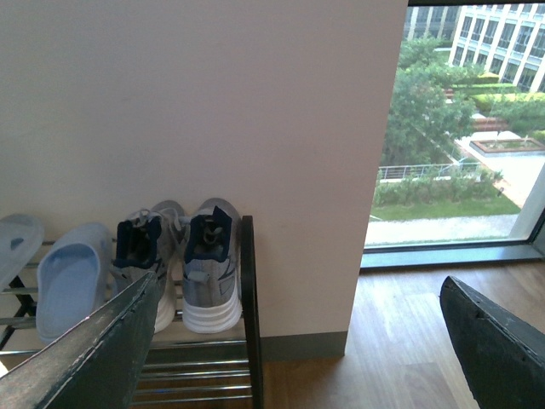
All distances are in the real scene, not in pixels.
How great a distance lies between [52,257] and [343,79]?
52.6cm

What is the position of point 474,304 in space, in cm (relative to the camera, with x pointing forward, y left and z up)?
(8.5, -5.1, -2.4)

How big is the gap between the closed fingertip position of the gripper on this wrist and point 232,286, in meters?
0.41

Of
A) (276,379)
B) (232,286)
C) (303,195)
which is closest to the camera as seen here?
(232,286)

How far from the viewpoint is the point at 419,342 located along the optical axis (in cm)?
101.6

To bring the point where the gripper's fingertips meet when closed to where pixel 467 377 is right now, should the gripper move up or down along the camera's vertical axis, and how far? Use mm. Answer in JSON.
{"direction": "down", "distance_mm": 21}

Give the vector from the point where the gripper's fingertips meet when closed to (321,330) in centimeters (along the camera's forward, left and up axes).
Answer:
(79.3, -12.1, -29.9)

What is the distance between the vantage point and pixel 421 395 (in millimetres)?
885

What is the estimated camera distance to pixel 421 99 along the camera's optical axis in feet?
3.13

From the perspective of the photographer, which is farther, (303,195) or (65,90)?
(303,195)

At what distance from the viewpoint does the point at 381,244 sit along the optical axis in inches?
49.93

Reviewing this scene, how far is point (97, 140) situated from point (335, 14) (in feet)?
1.39

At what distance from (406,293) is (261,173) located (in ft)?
2.69

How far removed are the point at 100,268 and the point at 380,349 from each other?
0.83 m

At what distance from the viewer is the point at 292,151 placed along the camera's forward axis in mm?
602

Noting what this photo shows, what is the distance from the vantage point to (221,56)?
0.51m

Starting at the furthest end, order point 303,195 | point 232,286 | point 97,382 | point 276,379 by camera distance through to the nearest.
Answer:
point 276,379
point 303,195
point 232,286
point 97,382

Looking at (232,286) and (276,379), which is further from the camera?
(276,379)

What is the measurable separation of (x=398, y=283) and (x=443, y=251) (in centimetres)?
26.2

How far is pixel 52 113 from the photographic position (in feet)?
1.75

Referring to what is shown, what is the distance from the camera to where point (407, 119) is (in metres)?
0.99

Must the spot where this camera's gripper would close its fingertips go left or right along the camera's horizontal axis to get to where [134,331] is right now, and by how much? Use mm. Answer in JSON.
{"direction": "left", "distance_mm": 42}

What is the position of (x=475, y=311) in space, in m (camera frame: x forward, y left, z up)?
(0.083, -0.050, -0.026)

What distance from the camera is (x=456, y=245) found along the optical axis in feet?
4.42

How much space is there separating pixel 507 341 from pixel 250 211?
59.2 centimetres

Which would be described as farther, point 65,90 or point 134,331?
point 65,90

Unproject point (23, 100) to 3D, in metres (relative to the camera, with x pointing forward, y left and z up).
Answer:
(0.520, 0.386, 0.167)
